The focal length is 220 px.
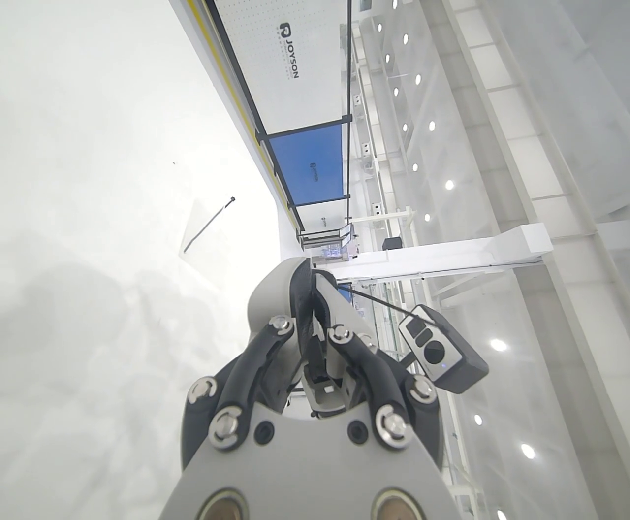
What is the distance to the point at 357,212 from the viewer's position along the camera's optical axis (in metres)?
4.69

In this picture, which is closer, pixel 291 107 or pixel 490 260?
pixel 291 107

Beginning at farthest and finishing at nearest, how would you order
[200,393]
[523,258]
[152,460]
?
1. [523,258]
2. [152,460]
3. [200,393]

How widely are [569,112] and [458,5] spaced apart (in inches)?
97.62

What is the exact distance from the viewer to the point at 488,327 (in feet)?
11.96

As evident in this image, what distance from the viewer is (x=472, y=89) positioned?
3.61m

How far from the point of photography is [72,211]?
0.481 ft

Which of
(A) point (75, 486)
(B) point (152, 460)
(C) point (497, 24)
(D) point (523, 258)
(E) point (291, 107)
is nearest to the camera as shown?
(A) point (75, 486)

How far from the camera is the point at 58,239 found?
5.42 inches

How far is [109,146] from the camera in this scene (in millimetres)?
176

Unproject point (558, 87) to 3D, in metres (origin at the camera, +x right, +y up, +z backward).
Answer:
(3.343, 2.394, -2.934)

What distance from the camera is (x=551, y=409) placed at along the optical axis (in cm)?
281.0

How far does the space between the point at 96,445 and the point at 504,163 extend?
480.1 cm

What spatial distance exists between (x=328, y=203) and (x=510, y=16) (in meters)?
4.18

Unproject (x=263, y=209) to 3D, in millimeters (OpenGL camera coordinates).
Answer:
(-107, 132, -516)

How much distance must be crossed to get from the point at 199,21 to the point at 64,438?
6.103 feet

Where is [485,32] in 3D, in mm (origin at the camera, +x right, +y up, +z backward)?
(2749, 3658, -3434)

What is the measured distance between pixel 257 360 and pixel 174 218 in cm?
22.0

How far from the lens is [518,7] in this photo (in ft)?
10.65

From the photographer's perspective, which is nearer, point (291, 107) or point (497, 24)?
point (291, 107)

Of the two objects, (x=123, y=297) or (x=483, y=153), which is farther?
(x=483, y=153)

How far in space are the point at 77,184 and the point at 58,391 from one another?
0.433ft

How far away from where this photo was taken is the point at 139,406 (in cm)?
17.1
